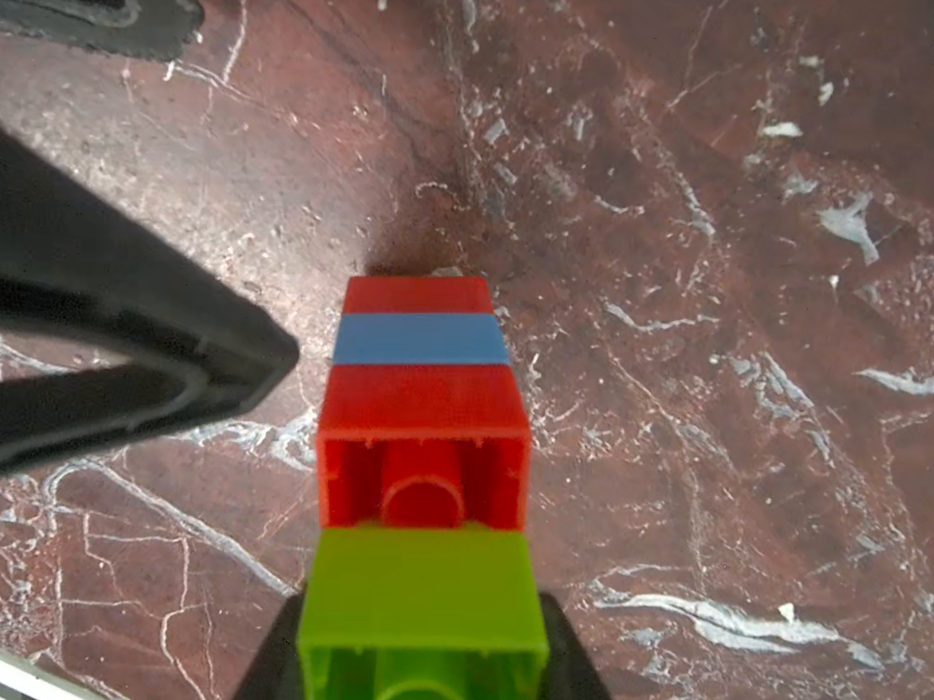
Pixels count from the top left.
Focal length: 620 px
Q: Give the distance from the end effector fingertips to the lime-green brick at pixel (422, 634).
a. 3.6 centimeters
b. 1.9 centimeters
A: b. 1.9 centimeters
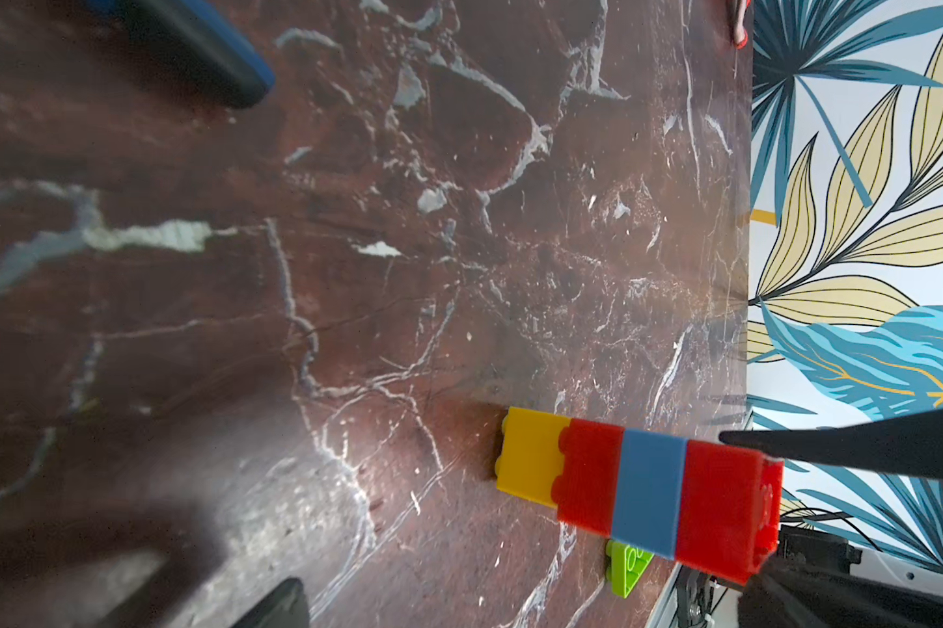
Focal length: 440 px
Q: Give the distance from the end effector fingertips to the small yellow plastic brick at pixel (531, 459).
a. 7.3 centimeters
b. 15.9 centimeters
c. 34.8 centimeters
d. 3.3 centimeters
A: a. 7.3 centimeters
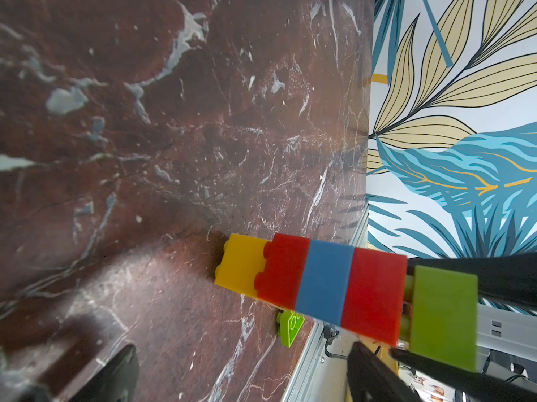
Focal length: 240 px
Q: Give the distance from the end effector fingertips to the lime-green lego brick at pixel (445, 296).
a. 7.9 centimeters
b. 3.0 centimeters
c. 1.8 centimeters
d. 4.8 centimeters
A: a. 7.9 centimeters
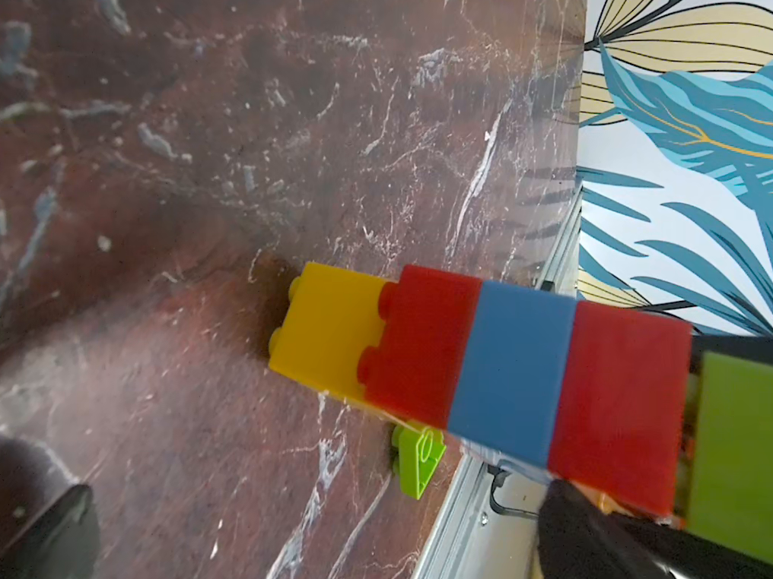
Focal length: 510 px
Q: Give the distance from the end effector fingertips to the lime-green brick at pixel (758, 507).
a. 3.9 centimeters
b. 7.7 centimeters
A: b. 7.7 centimeters
